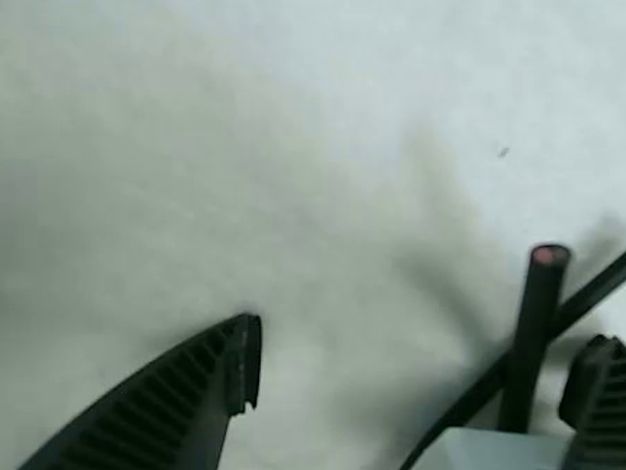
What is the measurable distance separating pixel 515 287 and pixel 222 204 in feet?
0.196

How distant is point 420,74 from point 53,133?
0.216 feet

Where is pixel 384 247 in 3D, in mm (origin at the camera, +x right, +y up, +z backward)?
(14, -2, -122)

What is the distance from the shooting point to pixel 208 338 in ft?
0.388

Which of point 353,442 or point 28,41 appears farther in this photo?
point 353,442

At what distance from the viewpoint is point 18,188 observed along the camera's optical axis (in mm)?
116

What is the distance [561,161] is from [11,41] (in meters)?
0.099

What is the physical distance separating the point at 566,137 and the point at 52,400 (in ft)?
0.383

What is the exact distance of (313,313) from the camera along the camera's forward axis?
127 mm

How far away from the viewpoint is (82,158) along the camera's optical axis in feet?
0.374

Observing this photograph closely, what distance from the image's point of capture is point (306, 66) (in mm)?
110

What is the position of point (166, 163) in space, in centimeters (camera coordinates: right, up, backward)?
(-2.7, 1.3, -11.5)

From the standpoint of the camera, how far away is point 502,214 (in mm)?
120

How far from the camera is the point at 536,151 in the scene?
116 millimetres

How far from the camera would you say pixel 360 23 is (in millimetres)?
108

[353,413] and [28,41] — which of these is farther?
[353,413]

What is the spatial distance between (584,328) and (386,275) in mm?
43

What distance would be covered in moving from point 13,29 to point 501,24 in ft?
0.270

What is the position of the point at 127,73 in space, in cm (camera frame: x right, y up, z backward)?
(-3.2, 2.8, -10.9)

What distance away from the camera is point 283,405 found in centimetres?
13.5
